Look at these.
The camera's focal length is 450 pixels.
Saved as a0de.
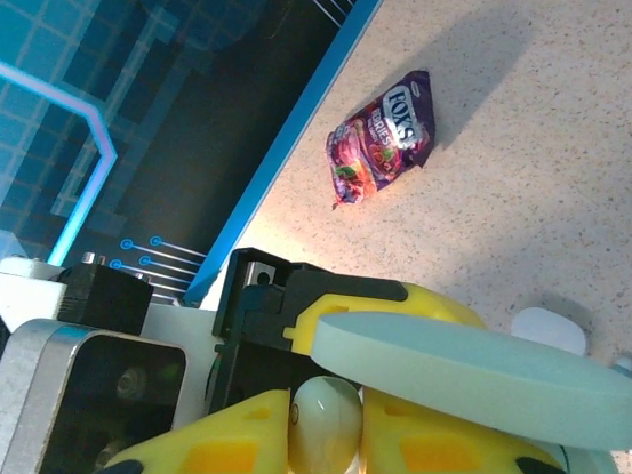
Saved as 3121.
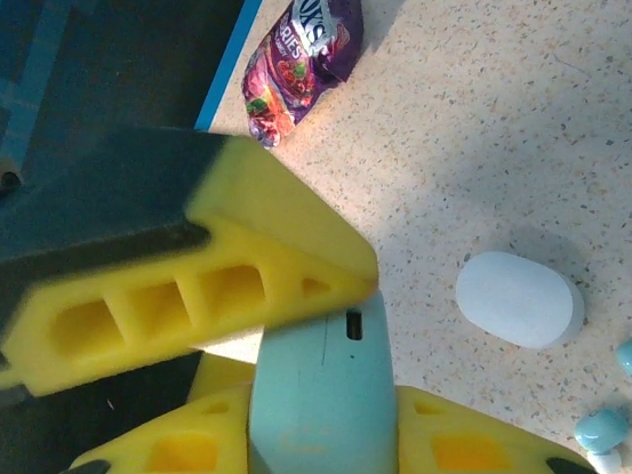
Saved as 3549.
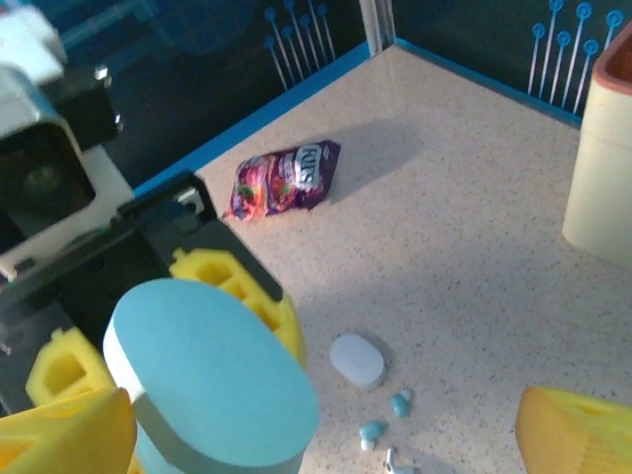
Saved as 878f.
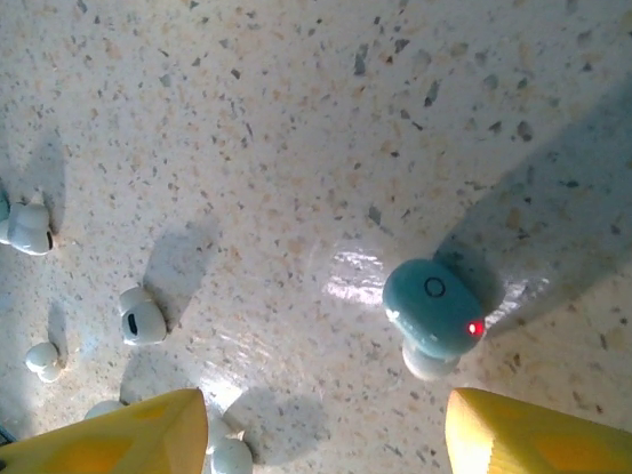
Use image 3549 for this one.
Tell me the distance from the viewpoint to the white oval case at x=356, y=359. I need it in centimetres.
43.4

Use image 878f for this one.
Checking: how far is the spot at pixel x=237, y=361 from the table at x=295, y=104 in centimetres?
9.1

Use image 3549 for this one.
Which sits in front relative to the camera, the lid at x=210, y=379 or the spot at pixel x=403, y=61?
lid at x=210, y=379

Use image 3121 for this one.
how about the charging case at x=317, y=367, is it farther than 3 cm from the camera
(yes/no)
Yes.

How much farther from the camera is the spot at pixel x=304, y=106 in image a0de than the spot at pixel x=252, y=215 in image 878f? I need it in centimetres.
57.6

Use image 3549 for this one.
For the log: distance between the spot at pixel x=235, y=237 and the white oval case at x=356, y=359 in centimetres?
30.8

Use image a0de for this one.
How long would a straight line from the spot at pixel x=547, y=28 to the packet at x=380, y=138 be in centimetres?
20.5

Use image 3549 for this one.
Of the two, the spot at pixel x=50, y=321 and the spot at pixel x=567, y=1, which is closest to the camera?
spot at pixel x=50, y=321

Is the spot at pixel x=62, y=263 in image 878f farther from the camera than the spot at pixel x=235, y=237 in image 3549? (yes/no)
Yes.

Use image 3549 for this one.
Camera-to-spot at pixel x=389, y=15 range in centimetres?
80.6

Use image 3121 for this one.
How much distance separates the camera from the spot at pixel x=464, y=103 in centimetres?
28.6

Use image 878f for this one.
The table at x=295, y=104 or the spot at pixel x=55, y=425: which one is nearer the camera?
table at x=295, y=104

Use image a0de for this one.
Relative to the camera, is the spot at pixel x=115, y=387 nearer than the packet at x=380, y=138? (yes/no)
Yes.

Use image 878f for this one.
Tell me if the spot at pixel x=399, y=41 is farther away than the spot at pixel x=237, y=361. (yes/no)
No.

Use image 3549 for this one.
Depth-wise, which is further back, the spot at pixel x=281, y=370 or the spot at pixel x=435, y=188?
spot at pixel x=435, y=188

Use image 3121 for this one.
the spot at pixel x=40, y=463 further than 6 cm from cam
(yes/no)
Yes.

